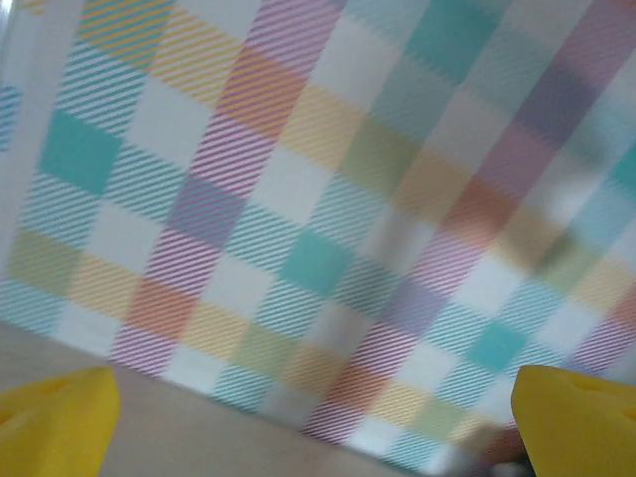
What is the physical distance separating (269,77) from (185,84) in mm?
105

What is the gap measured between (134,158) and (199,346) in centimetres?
30.4

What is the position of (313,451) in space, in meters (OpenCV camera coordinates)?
(-0.007, 0.358, 0.658)

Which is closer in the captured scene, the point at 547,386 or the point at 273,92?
the point at 547,386

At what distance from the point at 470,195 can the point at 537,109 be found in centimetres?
14.0

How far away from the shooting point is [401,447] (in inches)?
29.15

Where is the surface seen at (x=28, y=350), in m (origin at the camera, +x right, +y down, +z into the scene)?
(-0.416, 0.160, 0.552)

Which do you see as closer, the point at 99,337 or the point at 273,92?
the point at 273,92

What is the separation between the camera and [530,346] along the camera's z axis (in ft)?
2.213

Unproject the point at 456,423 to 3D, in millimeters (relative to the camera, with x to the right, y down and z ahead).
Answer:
(257, 344, 729)

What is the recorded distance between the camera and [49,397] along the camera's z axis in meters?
0.074

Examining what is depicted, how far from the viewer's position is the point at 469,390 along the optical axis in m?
0.701

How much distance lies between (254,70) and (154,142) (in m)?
0.160

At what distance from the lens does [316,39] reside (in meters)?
0.475

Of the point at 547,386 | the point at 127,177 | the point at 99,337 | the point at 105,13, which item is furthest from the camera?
the point at 99,337

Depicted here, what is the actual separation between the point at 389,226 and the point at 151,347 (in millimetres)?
417

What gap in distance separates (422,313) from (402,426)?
243 mm

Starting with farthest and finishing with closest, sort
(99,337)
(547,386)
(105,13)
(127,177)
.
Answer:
1. (99,337)
2. (127,177)
3. (105,13)
4. (547,386)

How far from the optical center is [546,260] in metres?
0.613

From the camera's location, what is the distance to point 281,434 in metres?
0.653

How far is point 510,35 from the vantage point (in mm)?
489

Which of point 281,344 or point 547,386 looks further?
point 281,344

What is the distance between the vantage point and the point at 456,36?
48.4 cm
